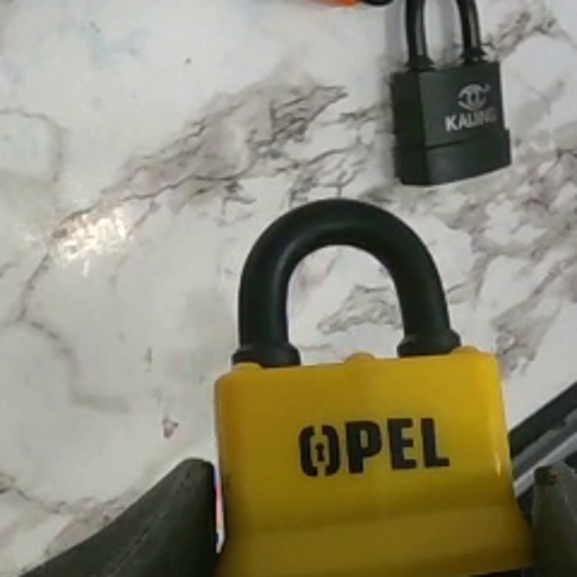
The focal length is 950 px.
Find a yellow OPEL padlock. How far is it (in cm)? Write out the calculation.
Position in the image: (369, 489)
Edges: (217, 430), (506, 427)
Apparent size = √((506 − 217)² + (430 − 427)²) = 289 px
True size ≈ 4.3 cm
Depth = focal length × true size ÷ apparent size = 950 × 4.3 ÷ 289 = 14.1 cm
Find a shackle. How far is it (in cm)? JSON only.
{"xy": [308, 229], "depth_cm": 15.1}
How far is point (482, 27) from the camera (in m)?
0.440
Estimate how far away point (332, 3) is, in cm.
37.5
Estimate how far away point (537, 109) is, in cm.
48.1
